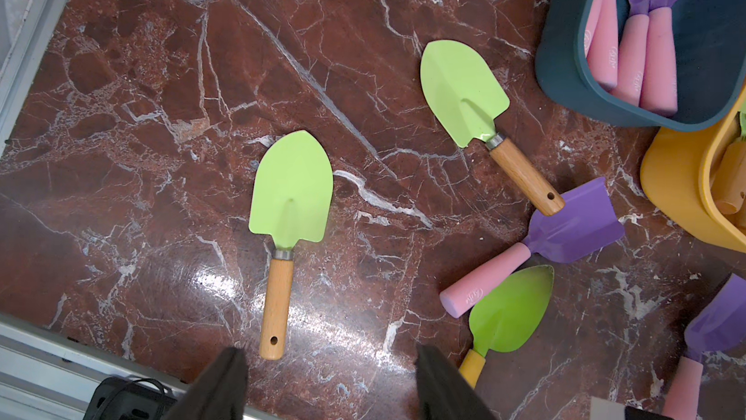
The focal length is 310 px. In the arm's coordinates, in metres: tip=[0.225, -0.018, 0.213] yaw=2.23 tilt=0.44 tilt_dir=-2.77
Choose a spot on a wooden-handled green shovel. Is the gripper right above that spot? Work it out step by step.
Wooden-handled green shovel: at (293, 176)
Spot straight below the gripper: (302, 235)
Offset right in the image ≈ -0.007 m
Offset up in the image ≈ 0.053 m
Image right, in the arm's axes = (cos(yaw), sin(yaw)) = (cos(2.23), sin(2.23)) = (-0.612, 0.790)
Image up, in the arm's axes = (-sin(yaw), cos(yaw)) = (-0.790, -0.612)
Move = offset right * image right + offset up * image up = -0.007 * (-0.612, 0.790) + 0.053 * (-0.790, -0.612) = (-0.038, -0.038) m
Goal = tip + move = (0.225, -0.018) + (-0.038, -0.038) = (0.187, -0.056) m
Distance to move = sqrt((-0.038)^2 + (-0.038)^2) = 0.054 m
Lined up (within 0.02 m)? 0.054 >= 0.02, so no
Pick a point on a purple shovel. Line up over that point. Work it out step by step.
Purple shovel: at (584, 227)
Spot straight below the gripper: (302, 235)
Offset right in the image ≈ 0.296 m
Offset up in the image ≈ 0.001 m
Image right, in the arm's axes = (cos(yaw), sin(yaw)) = (cos(2.23), sin(2.23)) = (-0.612, 0.790)
Image up, in the arm's axes = (-sin(yaw), cos(yaw)) = (-0.790, -0.612)
Move = offset right * image right + offset up * image up = 0.296 * (-0.612, 0.790) + 0.001 * (-0.790, -0.612) = (-0.182, 0.233) m
Goal = tip + move = (0.225, -0.018) + (-0.182, 0.233) = (0.043, 0.215) m
Distance to move = sqrt((-0.182)^2 + 0.233^2) = 0.296 m
Lined up before moving (within 0.02 m)? 0.296 >= 0.02, so no
